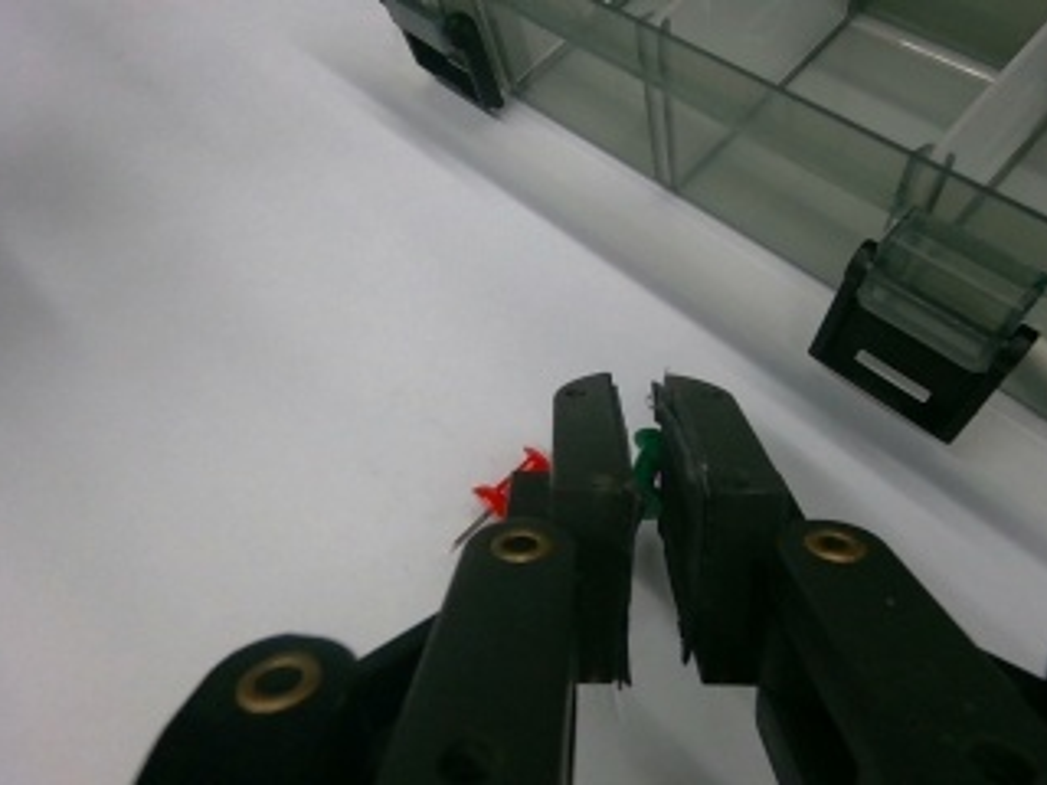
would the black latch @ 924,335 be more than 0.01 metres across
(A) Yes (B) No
A

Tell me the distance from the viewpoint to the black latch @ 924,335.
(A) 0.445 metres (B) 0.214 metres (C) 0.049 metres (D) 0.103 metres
D

